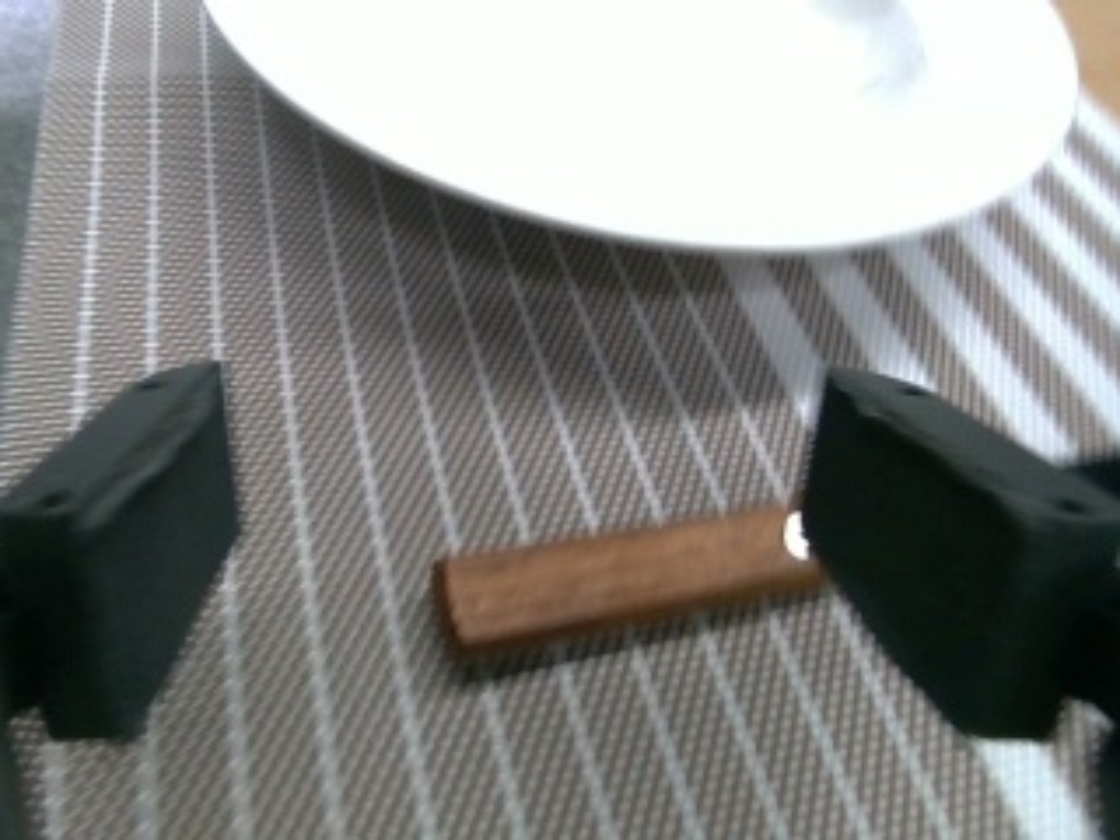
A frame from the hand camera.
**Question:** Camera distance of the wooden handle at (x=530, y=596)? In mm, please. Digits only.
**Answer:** 119

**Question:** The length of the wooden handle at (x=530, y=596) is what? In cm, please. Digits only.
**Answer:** 6.0

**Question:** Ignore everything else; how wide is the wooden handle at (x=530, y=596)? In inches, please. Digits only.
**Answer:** 0.6

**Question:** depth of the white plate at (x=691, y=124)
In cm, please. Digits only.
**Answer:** 19.7

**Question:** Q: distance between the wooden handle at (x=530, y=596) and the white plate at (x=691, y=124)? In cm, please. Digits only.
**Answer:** 13.9

